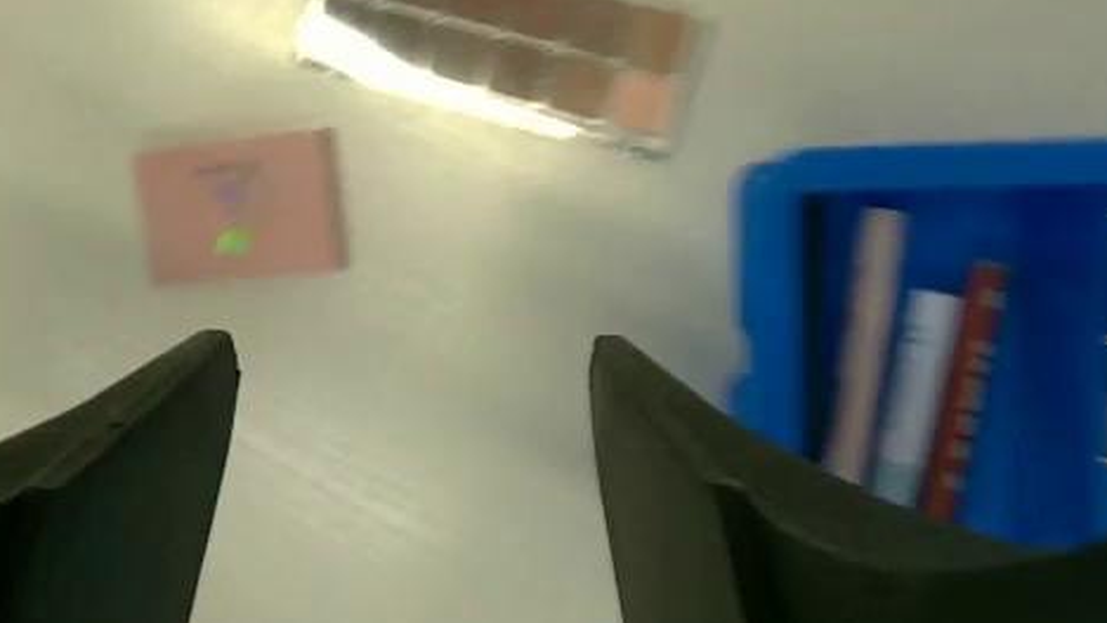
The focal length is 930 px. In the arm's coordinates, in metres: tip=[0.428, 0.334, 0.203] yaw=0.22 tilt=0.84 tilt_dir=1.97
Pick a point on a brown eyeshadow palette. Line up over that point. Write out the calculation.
Brown eyeshadow palette: at (527, 50)
Where the gripper would land: (534, 262)
Error right in the image ≈ -0.002 m
Error up in the image ≈ 0.072 m
Image right, in the arm's axes = (cos(yaw), sin(yaw)) = (cos(0.22), sin(0.22)) = (0.976, 0.218)
Image up, in the arm's axes = (-sin(yaw), cos(yaw)) = (-0.218, 0.976)
Move = error right × image right + error up × image up = -0.002 × (0.976, 0.218) + 0.072 × (-0.218, 0.976) = (-0.018, 0.070) m
Target = tip + move = (0.428, 0.334) + (-0.018, 0.070) = (0.410, 0.404) m
Length of the move = √((-0.018)² + 0.070²) = 0.072 m
Lined up before the move (within 0.02 m)? 0.072 ≥ 0.02, so no
